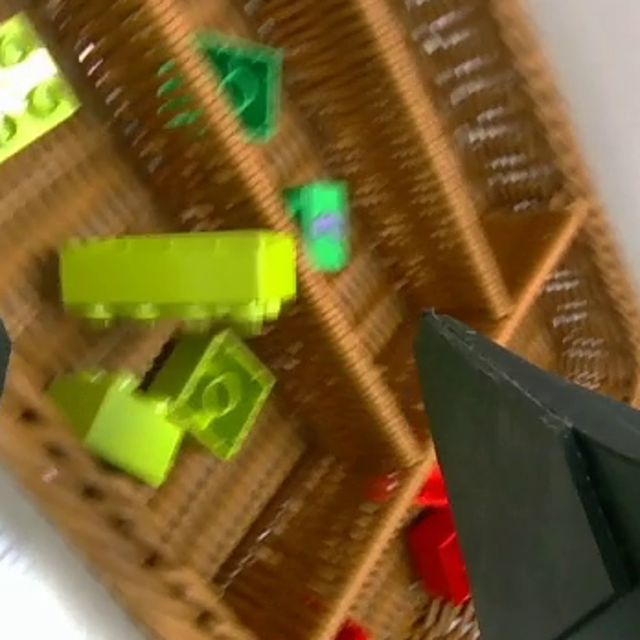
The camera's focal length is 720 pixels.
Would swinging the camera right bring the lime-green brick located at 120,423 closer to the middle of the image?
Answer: no
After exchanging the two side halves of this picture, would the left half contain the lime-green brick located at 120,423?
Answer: no
